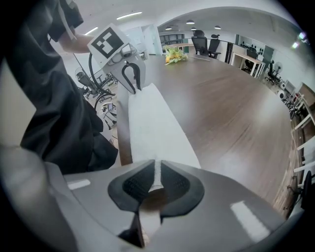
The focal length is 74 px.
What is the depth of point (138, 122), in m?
0.167
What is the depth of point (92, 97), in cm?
225.4
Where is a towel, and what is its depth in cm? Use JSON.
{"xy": [152, 122], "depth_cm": 15.8}
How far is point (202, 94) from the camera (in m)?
0.192
